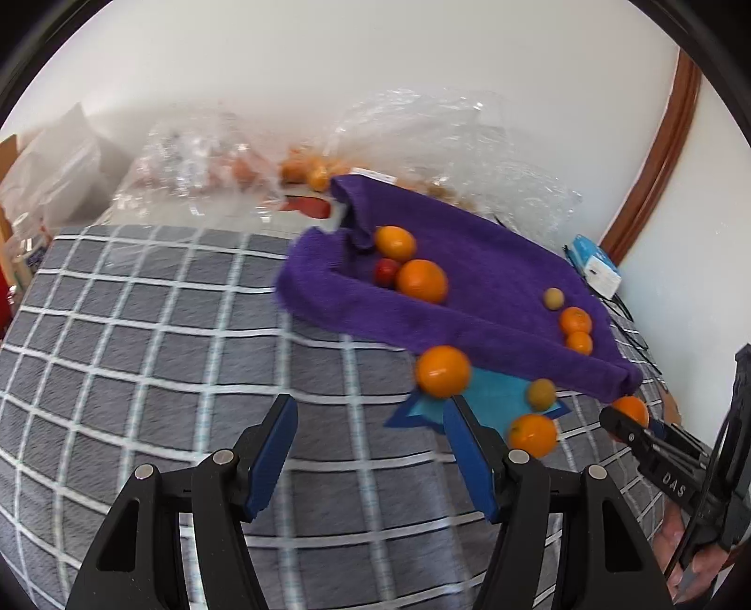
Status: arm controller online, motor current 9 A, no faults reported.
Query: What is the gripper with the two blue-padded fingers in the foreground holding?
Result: Nothing
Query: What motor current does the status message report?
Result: 9 A
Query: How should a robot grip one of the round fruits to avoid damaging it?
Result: Gently, without squeezing hard
Query: How far is the orange @ 442,372 from me, looking through this camera? Give it in inches. Round it.
Result: about 7 inches
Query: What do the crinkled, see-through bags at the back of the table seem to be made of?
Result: Clear plastic
